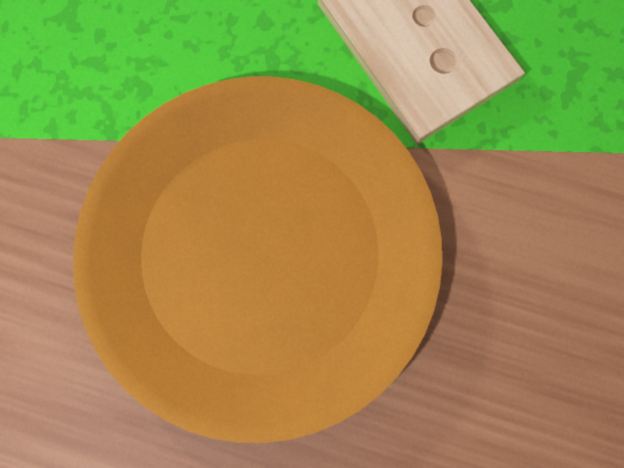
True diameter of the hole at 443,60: 1.3 cm
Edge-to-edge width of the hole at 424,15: 1.2 cm
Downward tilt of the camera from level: 80°
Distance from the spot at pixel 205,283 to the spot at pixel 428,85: 14.1 cm
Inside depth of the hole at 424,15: 0.4 cm
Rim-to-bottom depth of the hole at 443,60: 0.5 cm
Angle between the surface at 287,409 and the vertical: 64°
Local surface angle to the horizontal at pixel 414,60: 0°
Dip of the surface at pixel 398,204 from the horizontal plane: 26°
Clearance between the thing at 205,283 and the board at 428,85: 1.2 cm
